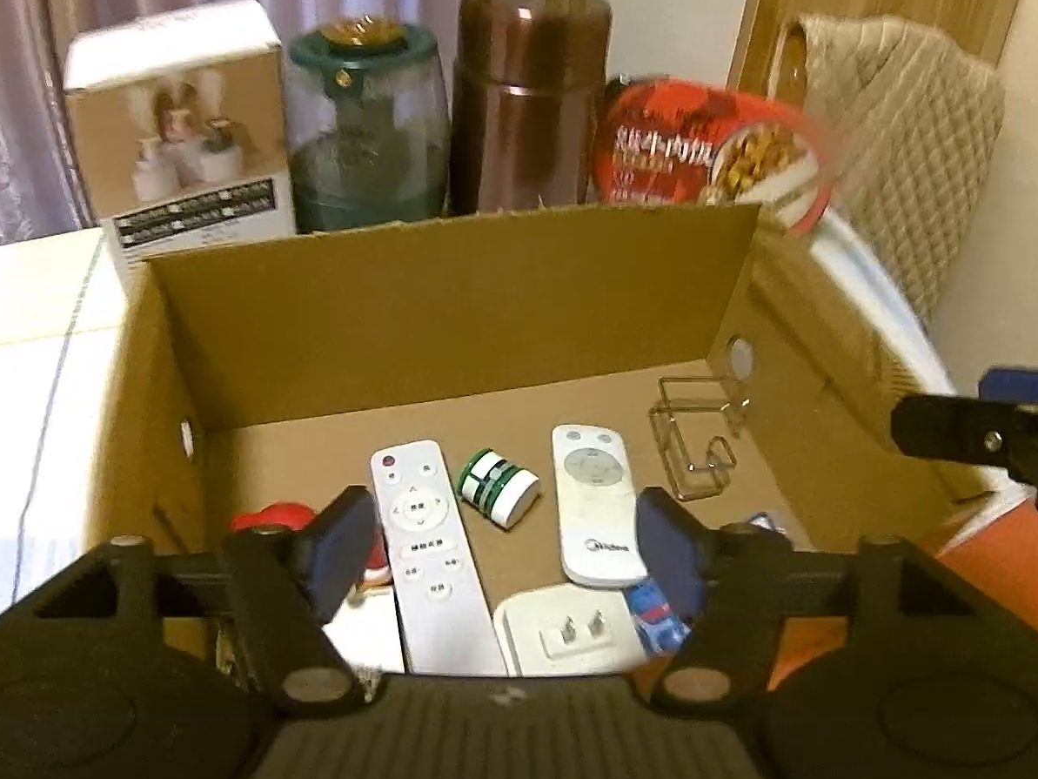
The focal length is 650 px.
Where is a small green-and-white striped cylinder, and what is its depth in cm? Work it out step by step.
Pixel: (496, 482)
Opposite edges: (465, 464), (527, 509)
Apparent size = √((527 - 465)² + (509 - 464)²) = 77 px
Real size ≈ 3.9 cm
Distance from the camera = focal length × real size / apparent size = 650 × 3.9 / 77 = 32.9 cm
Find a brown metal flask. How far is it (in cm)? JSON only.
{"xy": [529, 92], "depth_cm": 41.7}
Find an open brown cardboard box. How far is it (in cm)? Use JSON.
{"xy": [456, 283], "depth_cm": 32.5}
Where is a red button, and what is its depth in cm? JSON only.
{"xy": [389, 461], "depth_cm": 33.9}
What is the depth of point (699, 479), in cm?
36.1
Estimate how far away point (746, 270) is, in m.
0.366
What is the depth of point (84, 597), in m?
0.076
